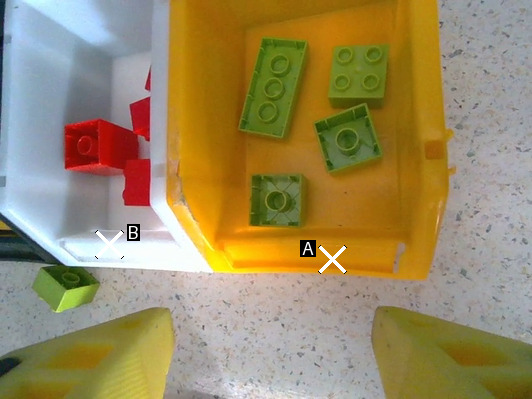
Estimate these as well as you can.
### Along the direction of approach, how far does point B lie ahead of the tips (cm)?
Roughly 10.7 centimeters

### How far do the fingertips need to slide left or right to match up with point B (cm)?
Left: 10.4 centimeters

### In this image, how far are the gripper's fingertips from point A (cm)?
Roughly 8.3 centimeters

